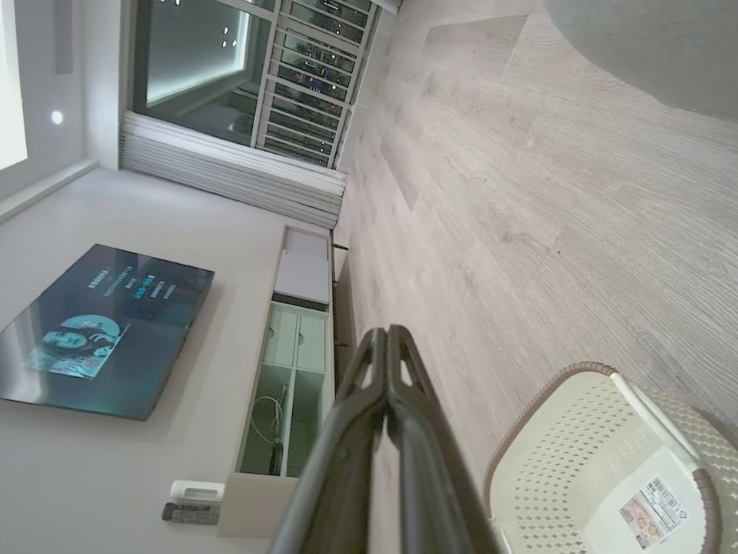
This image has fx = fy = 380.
**Question:** depth of the low cabinet at pixel (x=293, y=338)
**Answer:** approx. 6.2ft

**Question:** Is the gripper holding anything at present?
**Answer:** No, the gripper does not appear to be holding anything.

**Question:** depth of the wall television at pixel (x=85, y=331)
**Answer:** approx. 5.5ft

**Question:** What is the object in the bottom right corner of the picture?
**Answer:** It is a cream-coloured perforated basket with a brown rim.

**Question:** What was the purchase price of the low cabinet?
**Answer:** The photo cannot show that.

